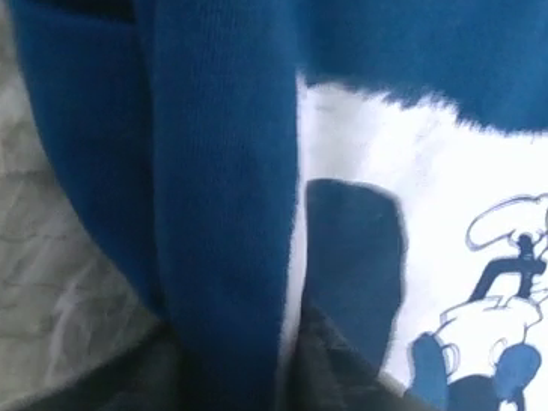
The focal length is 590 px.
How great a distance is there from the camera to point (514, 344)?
183 mm

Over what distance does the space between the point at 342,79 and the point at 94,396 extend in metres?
0.080

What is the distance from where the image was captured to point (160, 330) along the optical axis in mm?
113

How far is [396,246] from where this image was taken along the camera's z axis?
0.477ft

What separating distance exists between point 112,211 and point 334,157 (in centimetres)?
4.9

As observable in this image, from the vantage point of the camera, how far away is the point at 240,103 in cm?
10.5

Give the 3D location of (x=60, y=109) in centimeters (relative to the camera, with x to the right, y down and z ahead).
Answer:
(-3.9, -1.8, 10.9)

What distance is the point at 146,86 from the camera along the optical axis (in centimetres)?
10.9

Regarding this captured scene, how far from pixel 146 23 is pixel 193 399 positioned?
0.074 m

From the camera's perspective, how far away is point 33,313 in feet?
0.422

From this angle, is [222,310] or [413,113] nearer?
[222,310]

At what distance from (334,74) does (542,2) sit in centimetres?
6.1

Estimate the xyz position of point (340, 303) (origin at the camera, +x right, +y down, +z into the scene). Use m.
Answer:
(0.016, 0.024, 0.143)

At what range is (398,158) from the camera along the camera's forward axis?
0.136 meters

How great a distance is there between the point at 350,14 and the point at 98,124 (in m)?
0.055

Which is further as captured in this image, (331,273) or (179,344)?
(331,273)

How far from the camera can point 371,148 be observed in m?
0.132

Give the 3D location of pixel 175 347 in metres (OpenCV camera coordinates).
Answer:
(-0.018, 0.026, 0.107)

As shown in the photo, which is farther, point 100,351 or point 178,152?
point 100,351

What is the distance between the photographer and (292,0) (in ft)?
0.377
